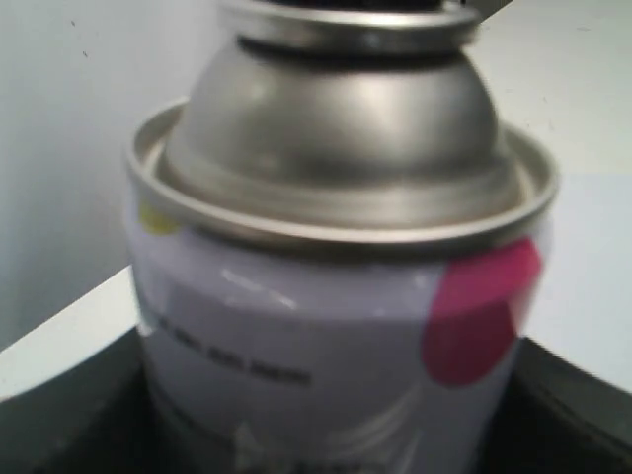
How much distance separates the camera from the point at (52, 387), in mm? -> 72 mm.
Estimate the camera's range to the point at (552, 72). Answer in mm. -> 527 mm.
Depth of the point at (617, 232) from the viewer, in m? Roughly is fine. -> 0.38 m.
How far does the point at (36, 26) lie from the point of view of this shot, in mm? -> 464 mm.
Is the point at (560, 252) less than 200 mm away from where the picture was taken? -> No.
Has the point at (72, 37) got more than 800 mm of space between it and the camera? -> No.
